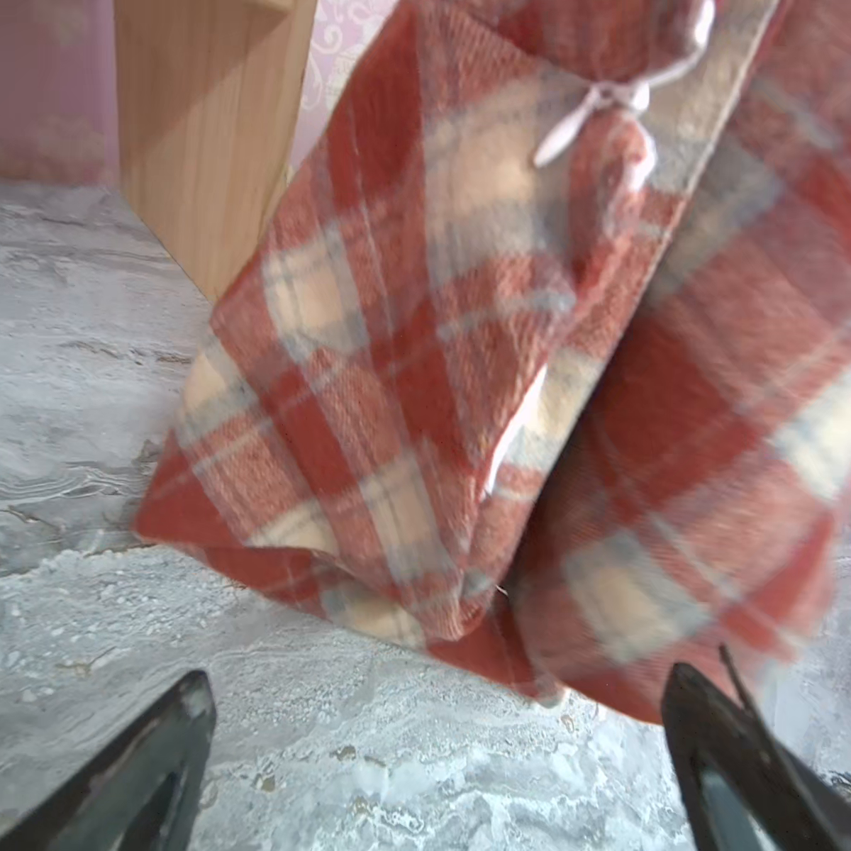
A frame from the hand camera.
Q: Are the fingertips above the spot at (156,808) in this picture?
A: yes
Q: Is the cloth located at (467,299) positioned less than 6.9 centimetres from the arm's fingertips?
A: no
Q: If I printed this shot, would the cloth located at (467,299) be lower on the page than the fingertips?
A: no
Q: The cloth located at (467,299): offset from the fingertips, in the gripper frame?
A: right: 0.7 centimetres, up: 5.5 centimetres and forward: 7.1 centimetres
